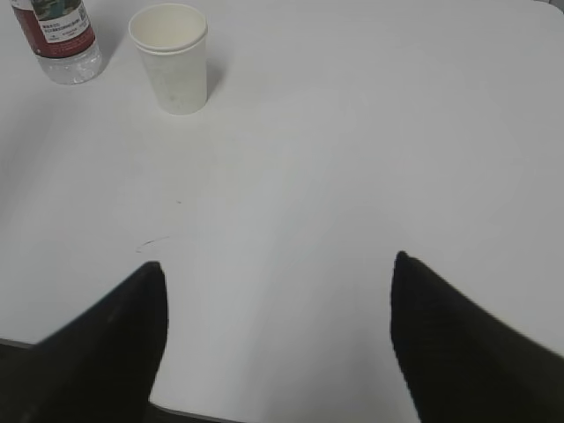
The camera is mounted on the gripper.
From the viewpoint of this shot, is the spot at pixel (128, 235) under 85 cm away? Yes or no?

Yes

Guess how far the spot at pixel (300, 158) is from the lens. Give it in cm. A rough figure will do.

43 cm

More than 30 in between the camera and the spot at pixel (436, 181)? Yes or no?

No

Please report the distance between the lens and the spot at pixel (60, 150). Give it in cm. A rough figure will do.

43 cm

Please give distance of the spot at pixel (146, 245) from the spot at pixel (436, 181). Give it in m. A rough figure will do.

0.27 m

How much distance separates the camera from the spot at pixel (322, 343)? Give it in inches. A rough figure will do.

13 in

